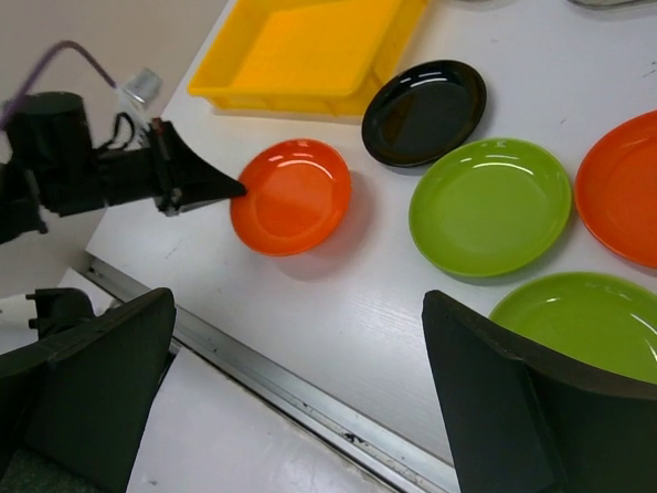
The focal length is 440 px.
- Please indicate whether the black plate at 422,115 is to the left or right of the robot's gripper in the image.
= right
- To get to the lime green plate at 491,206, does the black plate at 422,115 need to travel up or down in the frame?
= down
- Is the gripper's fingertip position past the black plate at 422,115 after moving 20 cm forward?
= No
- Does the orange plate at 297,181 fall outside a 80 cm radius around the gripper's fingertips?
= No
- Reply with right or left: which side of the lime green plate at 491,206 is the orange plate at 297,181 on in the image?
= left
